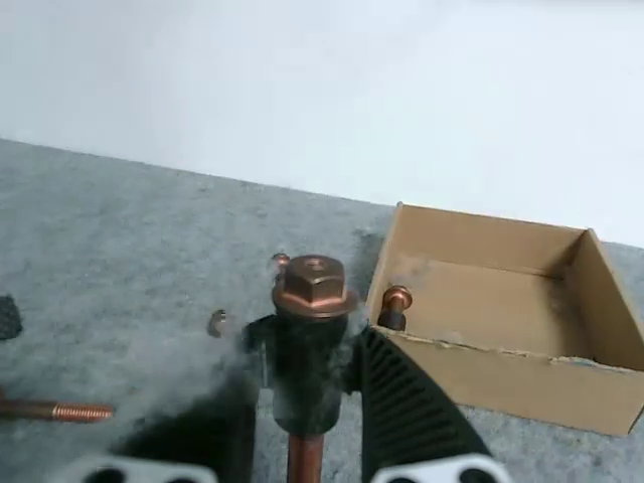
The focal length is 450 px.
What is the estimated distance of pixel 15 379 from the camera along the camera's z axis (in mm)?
259

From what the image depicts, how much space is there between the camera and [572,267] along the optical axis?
0.361 meters

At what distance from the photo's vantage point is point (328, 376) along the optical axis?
108mm

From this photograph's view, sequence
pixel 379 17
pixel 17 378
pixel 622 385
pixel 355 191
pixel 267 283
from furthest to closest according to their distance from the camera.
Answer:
pixel 355 191 → pixel 379 17 → pixel 267 283 → pixel 17 378 → pixel 622 385

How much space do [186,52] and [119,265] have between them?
0.792 feet

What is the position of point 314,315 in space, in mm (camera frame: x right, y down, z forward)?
(-4, 16, 97)

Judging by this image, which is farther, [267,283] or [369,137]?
[369,137]

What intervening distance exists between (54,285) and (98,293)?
0.036 metres

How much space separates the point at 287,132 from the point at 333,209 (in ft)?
0.320

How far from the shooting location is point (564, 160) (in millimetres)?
415

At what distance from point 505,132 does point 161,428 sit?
40.9 centimetres

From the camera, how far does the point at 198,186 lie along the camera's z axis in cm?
50.2

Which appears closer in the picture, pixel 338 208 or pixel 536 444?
pixel 536 444

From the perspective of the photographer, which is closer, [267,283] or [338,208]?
[267,283]

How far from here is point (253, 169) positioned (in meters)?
0.515

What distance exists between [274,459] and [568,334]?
0.215m

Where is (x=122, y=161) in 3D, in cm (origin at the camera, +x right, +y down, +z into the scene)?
(-25.7, -9.8, 55.6)

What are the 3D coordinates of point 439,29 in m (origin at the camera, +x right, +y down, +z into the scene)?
(0.092, -0.184, 0.395)

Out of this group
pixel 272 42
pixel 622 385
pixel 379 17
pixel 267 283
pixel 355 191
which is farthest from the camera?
pixel 355 191

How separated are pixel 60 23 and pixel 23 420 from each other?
0.448 m

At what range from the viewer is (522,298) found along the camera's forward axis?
0.347 meters

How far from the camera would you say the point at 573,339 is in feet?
1.015

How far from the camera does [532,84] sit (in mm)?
394
